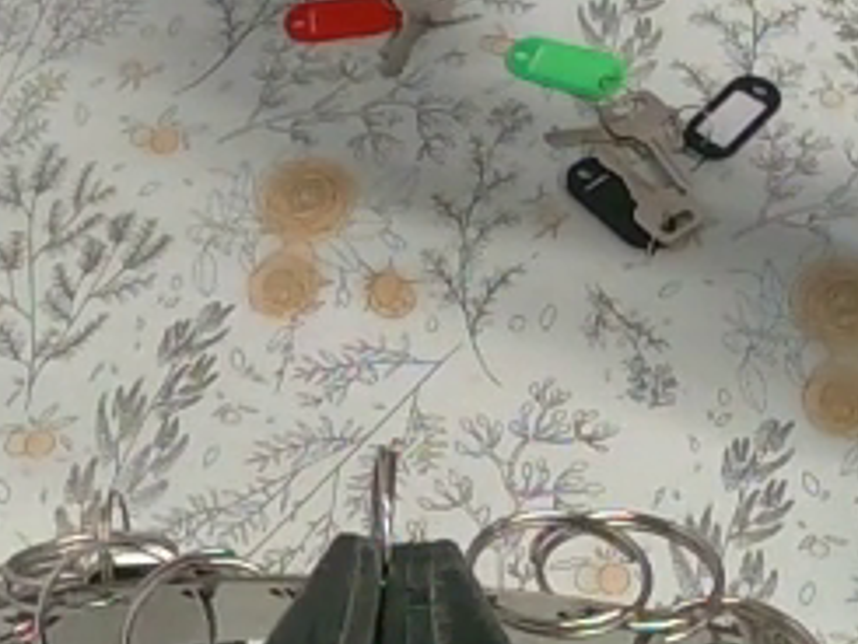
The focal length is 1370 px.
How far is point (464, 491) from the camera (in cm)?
45.8
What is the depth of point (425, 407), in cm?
47.5
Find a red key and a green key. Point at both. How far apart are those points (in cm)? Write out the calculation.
Red key: at (337, 22), depth ≈ 56.6 cm
Green key: at (593, 75), depth ≈ 54.5 cm
Offset across the image ≈ 10.7 cm
Depth offset = 56.6 − 54.5 = 2.1 cm
Straight-line distance = √(offset across the image² + depth offset²) = √(10.7² + 2.1²) = 10.9 cm
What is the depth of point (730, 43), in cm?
55.2
